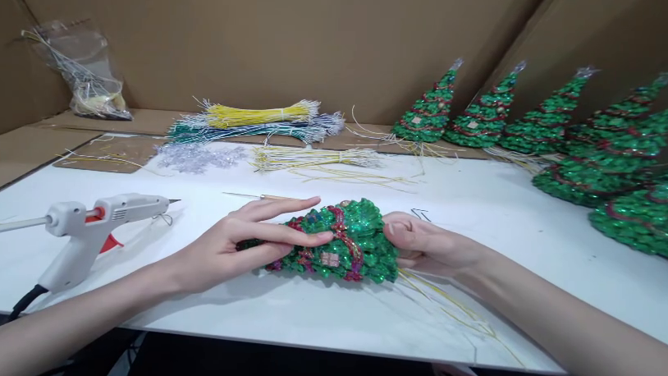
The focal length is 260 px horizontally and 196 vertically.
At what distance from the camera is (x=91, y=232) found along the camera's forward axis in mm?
187

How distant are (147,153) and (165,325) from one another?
1.181 ft

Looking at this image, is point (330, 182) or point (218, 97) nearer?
point (330, 182)

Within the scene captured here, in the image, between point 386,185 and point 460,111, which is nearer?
point 386,185

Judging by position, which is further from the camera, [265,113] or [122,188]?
[265,113]

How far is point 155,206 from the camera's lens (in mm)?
244

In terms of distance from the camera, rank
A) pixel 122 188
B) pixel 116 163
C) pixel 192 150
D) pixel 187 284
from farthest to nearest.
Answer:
pixel 192 150
pixel 116 163
pixel 122 188
pixel 187 284

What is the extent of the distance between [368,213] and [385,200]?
16.6 centimetres

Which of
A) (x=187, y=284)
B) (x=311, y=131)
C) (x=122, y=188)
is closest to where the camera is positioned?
(x=187, y=284)

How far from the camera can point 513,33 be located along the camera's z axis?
549 millimetres

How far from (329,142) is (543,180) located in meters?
0.354

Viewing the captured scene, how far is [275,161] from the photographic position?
431 millimetres

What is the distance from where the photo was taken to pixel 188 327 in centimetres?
19.8

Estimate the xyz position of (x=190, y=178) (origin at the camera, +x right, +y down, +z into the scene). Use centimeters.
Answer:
(-22.4, -2.1, 36.5)

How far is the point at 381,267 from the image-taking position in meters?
0.225

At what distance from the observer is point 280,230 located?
20.3 cm

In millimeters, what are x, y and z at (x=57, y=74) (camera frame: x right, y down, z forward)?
(-619, -345, 448)

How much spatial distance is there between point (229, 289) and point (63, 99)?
0.712 meters

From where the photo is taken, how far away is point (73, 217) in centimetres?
16.5

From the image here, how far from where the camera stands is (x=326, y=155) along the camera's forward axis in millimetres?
470

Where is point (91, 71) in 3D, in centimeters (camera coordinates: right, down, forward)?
(-53.0, -34.5, 45.5)

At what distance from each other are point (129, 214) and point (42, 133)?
0.452m

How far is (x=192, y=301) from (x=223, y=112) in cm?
45.2
